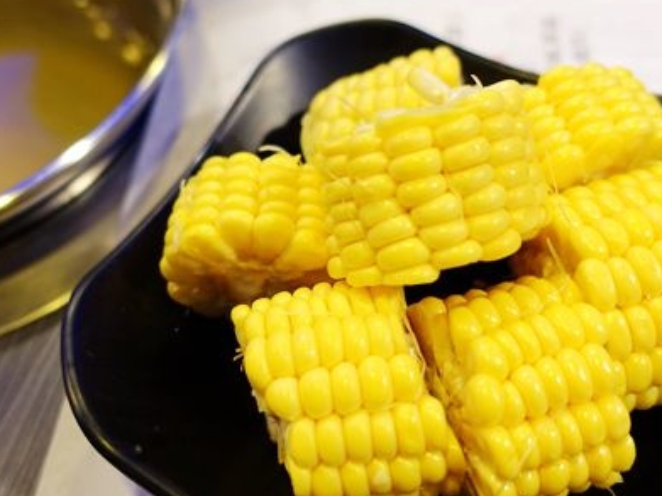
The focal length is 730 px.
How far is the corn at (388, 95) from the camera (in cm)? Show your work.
Edges: (300, 135), (459, 58)
True size ~ 5.2 cm
Size in pixels = sqrt((459 - 300)**2 + (135 - 58)**2) = 177 px
Distance = focal length * true size / size in pixels = 730 * 5.2 / 177 = 21.4 cm
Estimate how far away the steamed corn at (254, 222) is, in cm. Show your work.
Edges: (164, 234), (328, 234)
True size ~ 4.5 cm
Size in pixels = 328 - 164 = 164 px
Distance = focal length * true size / size in pixels = 730 * 4.5 / 164 = 20.0 cm
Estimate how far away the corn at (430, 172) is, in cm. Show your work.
Edges: (328, 223), (540, 163)
True size ~ 5.0 cm
Size in pixels = sqrt((540 - 328)**2 + (223 - 163)**2) = 220 px
Distance = focal length * true size / size in pixels = 730 * 5.0 / 220 = 16.6 cm
